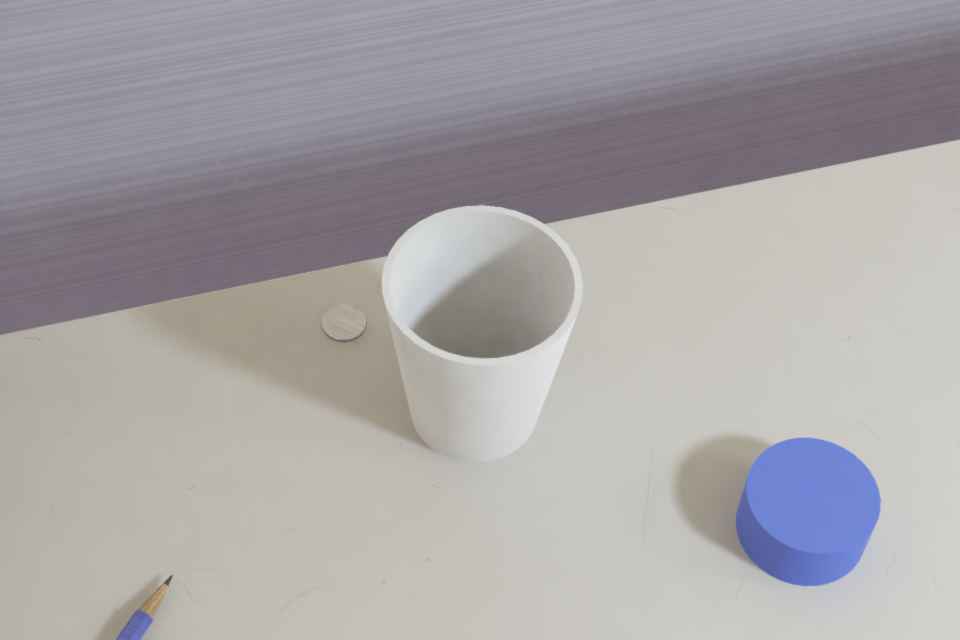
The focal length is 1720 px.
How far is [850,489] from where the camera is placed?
0.677m

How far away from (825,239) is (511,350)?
0.542 ft

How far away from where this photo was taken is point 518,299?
0.704 meters

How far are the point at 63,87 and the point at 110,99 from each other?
0.108 ft

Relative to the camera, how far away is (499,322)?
28.30 inches

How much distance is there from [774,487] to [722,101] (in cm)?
66.2

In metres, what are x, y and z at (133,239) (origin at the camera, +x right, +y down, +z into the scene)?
(-0.247, -0.057, 1.226)

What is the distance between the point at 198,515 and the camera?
68.9cm

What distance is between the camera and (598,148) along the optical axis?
129.5 centimetres

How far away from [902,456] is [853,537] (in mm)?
69

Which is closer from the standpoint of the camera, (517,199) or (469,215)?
(469,215)

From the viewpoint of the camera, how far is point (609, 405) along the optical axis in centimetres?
72.9

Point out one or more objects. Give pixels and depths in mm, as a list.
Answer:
- cup (482, 312): 717 mm
- coin (343, 323): 746 mm

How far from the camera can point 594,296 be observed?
0.763 m

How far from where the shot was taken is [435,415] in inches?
26.81

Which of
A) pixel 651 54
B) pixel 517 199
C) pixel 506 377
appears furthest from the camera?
pixel 517 199

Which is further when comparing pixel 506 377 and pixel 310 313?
pixel 310 313

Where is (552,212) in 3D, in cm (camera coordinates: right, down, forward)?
(5.7, -8.4, 134.2)
